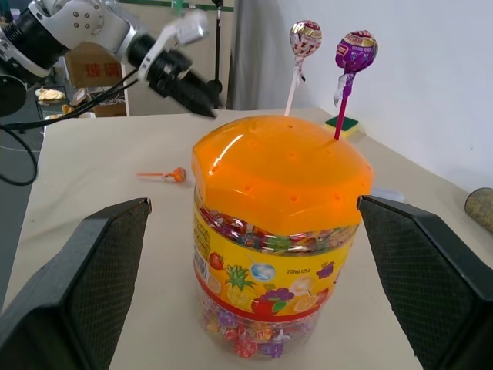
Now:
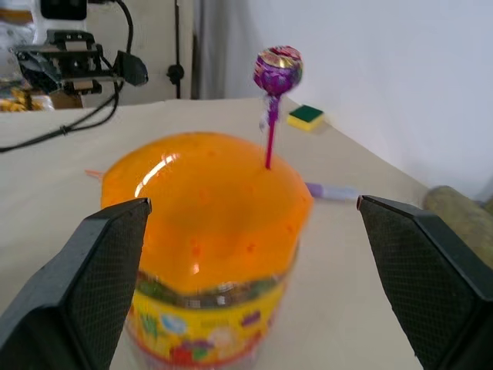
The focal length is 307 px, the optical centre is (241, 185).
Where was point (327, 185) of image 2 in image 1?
hidden
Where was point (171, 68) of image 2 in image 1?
[211, 83]
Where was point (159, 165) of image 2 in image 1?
[232, 138]
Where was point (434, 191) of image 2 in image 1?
[476, 193]
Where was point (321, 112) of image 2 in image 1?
[356, 122]
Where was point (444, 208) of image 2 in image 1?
[488, 210]
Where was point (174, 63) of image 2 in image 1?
[213, 79]
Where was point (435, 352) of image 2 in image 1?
on the gripper
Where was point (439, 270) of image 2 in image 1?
on the gripper
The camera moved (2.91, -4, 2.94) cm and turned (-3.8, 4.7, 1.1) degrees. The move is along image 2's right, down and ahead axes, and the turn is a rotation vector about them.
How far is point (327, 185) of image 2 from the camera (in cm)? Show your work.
Match in image 1: hidden, so can't triangulate
Depth by eye ≈ 57.7 cm
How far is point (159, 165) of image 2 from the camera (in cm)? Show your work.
Match in image 1: (232, 138)
Lens distortion: small
Without the rotation = (232, 138) rotated by (3.8, -4.7, -1.1) degrees = (205, 117)
Parallax in y = 117 − 165 = -48 px
Pixels from centre = 117 − 185 = -68 px
Depth = (focal length × move down − pixels from centre × move ahead) / parallax = (307 × (-4) − (-68) × 2.94) / (-48) = (-1228 − (-199.92)) / (-48) = -1028.08 / (-48) = 21.4 cm
